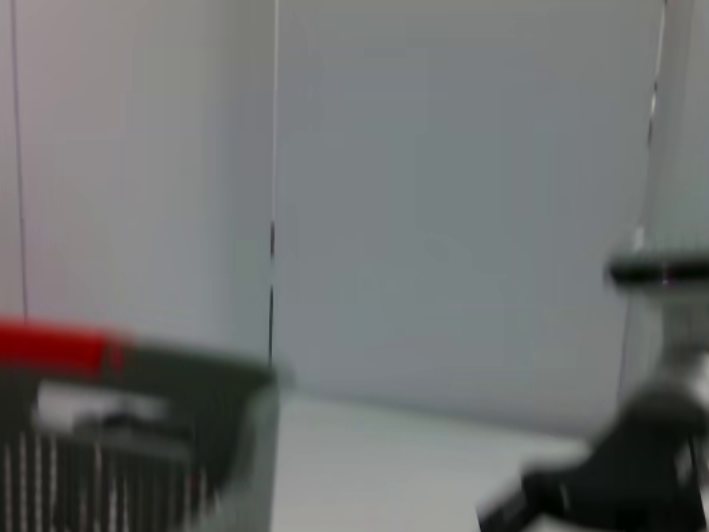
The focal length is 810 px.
How far does the spot at pixel (320, 448) lie from the point of view of this shot (m)? Just the number.
=> 0.758
How far from the camera would you say the spot at pixel (341, 248) is (m)? Just the number.
=> 0.920
Is it more than 0.4 metres from the camera to the spot at pixel (189, 3)?
=> Yes
